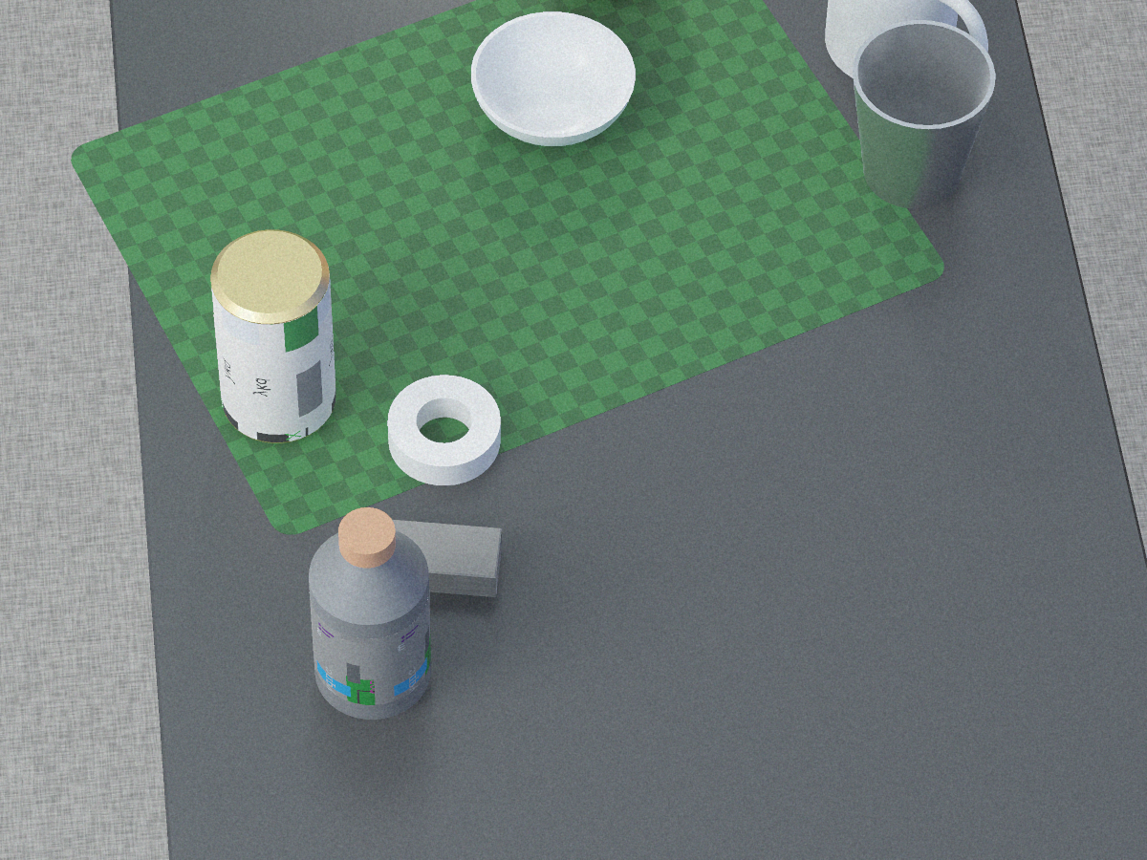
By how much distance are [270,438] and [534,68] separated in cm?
31.9

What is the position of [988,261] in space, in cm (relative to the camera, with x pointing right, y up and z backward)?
(24.7, 10.0, -255.0)

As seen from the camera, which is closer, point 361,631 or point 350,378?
point 361,631

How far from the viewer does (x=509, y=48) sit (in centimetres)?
261.8

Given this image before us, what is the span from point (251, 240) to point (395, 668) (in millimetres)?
260

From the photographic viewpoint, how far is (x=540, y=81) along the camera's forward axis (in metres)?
2.621

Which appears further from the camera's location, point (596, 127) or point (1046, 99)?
point (1046, 99)

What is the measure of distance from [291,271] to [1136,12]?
1516mm

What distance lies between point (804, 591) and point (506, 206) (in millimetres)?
323

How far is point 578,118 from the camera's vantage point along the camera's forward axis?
8.544 ft

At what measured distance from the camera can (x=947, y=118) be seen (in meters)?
2.582

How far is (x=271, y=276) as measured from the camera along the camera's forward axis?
93.76 inches

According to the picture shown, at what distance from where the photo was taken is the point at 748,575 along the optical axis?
2417 millimetres

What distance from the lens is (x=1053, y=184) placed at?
258.4 cm

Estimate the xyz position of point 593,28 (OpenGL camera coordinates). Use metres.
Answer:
(0.012, 0.245, -2.613)

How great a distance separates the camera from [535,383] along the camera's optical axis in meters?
2.492

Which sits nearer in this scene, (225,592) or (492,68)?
(225,592)
